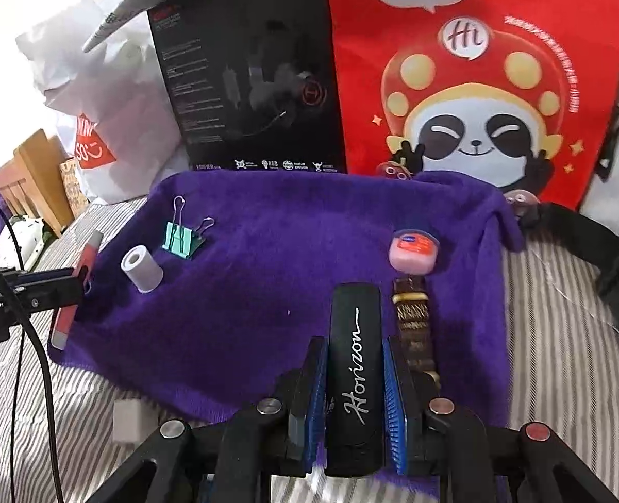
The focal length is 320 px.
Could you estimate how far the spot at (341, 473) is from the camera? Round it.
9 cm.
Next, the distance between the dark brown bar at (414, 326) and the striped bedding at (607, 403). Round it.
15 cm.
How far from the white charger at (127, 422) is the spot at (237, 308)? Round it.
12 cm.
